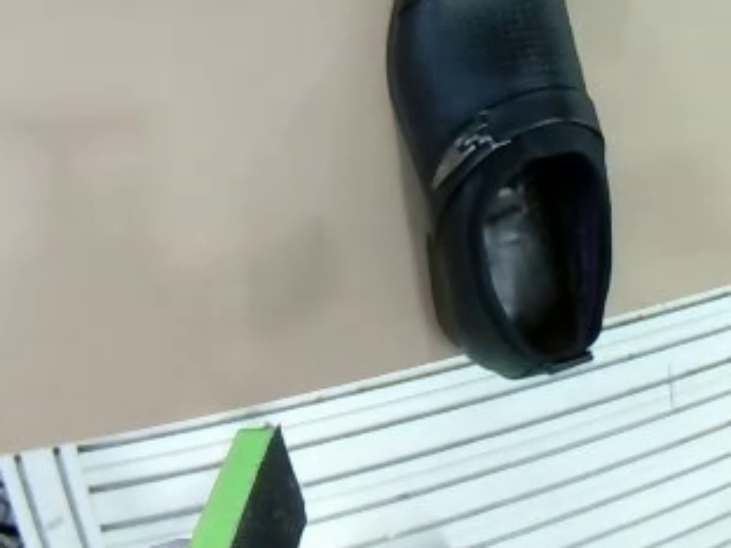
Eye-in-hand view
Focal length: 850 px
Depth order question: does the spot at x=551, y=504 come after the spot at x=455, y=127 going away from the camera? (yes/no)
yes
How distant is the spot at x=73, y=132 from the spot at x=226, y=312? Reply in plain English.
Just about 0.122 meters.
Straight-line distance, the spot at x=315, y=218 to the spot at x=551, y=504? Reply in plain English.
It comes to 0.359 meters.
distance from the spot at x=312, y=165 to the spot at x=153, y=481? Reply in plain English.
About 0.280 meters, straight-line.
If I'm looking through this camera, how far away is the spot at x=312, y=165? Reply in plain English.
It's about 0.447 meters away.
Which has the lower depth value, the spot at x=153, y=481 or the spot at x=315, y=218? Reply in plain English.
Should be the spot at x=315, y=218.
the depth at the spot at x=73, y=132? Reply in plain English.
The spot at x=73, y=132 sits about 0.414 meters away.
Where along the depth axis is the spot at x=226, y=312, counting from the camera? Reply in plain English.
It's roughly 0.446 meters from the lens.
